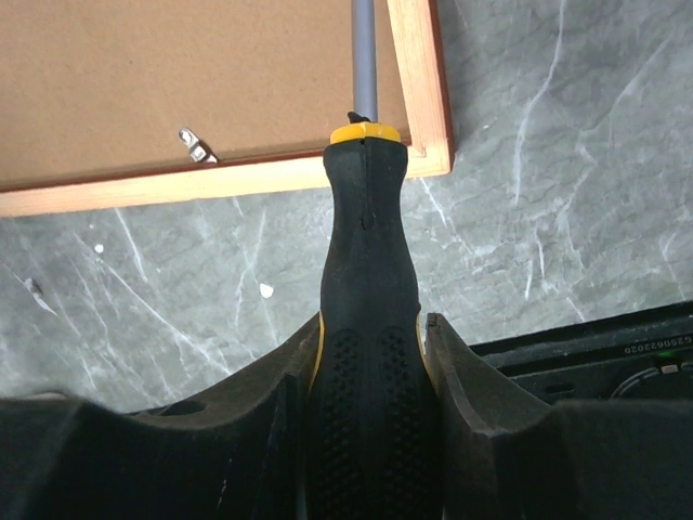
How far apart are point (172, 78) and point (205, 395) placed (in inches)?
6.59

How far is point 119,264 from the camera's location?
304mm

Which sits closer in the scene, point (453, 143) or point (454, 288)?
point (453, 143)

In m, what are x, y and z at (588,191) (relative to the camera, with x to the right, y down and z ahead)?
(0.104, -0.030, 0.192)

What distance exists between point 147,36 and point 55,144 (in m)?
0.09

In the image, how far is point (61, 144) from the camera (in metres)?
0.25

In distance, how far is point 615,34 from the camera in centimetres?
15.7

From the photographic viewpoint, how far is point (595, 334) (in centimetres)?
23.2

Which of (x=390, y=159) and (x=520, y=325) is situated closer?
(x=390, y=159)

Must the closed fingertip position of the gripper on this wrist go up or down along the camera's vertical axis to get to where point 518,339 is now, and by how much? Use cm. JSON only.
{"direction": "down", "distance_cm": 2.6}

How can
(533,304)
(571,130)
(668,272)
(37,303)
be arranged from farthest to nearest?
(37,303) > (533,304) > (668,272) > (571,130)

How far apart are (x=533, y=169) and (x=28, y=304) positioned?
0.35 m

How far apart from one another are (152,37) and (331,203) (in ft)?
0.33

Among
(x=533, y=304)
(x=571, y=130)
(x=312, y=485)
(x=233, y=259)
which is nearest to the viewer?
(x=312, y=485)

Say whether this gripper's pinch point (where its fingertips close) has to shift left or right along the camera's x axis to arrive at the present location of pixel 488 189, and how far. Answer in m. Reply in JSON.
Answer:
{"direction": "right", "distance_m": 0.053}

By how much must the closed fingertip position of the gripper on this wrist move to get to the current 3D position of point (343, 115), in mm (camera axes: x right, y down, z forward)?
(-12, -77, 45)

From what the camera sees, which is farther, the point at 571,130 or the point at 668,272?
the point at 668,272

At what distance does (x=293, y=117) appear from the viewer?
7.92 inches

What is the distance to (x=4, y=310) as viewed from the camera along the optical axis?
368 millimetres

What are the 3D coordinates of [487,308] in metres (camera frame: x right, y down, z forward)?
(0.075, 0.026, 0.243)

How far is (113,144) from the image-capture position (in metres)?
0.24

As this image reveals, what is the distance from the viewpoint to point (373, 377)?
0.291ft

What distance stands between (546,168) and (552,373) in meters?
0.12

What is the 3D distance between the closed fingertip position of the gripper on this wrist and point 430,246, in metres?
0.09

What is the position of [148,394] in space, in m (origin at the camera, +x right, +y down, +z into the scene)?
(-0.153, 0.105, 0.386)

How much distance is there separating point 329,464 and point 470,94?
0.15 m

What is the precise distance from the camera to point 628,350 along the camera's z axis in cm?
22.6
